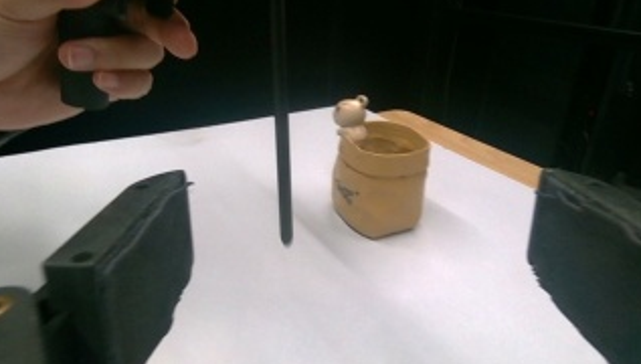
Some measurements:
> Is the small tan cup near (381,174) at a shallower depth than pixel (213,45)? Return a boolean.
True
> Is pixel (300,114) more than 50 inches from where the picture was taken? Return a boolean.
False
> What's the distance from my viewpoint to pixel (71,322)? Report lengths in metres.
0.067 metres
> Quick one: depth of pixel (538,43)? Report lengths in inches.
54.8 inches
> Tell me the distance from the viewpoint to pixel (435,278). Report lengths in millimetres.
324 millimetres
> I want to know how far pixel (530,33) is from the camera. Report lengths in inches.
48.2 inches
